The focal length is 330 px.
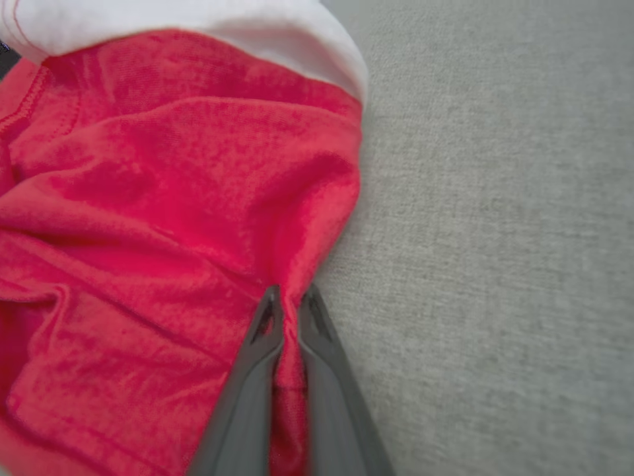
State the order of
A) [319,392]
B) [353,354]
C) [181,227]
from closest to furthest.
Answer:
[319,392], [353,354], [181,227]

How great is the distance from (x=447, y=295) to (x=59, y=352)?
0.113 metres

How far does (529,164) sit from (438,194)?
3.0 centimetres

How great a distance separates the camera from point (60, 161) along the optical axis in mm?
113

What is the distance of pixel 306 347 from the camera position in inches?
2.84

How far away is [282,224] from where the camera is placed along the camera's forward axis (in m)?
0.106

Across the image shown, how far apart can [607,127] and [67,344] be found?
7.33 inches

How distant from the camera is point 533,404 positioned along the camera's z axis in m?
0.073

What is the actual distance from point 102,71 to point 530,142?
0.157 meters

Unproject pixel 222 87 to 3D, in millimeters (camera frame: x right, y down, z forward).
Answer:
(-34, -54, 118)

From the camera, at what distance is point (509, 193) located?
0.108m

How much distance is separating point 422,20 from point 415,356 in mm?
204

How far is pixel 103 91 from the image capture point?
12.4cm

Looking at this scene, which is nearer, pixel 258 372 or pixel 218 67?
pixel 258 372

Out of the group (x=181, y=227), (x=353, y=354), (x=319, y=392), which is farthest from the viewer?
(x=181, y=227)

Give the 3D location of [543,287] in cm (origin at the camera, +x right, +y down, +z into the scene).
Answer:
(5.8, 1.3, 8.8)

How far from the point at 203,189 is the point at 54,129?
7.8cm

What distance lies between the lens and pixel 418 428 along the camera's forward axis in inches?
2.92

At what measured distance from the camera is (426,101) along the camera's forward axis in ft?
0.487

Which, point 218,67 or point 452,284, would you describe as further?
point 218,67

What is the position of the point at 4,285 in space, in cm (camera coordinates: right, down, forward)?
(-10.8, 1.6, 10.0)

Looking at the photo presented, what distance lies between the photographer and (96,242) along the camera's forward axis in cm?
10.7
